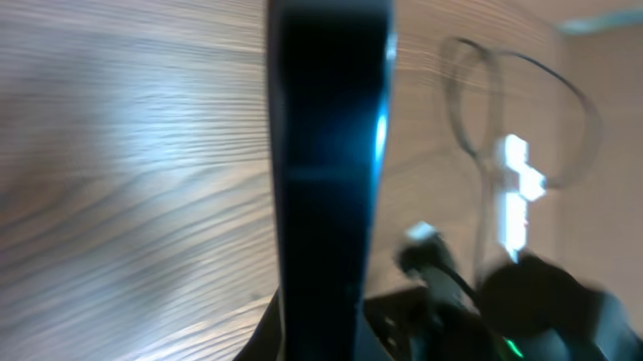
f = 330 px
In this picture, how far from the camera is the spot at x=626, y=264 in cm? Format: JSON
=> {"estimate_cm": 79.5}
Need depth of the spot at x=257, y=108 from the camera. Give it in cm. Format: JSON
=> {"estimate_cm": 27.3}
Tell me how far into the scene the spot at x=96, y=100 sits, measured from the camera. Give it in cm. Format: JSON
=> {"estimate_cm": 20.1}
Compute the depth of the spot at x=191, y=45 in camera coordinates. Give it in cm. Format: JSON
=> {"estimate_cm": 23.5}
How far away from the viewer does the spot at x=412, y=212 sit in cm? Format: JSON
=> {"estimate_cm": 42.8}
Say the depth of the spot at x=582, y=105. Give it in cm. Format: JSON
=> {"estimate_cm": 82.7}
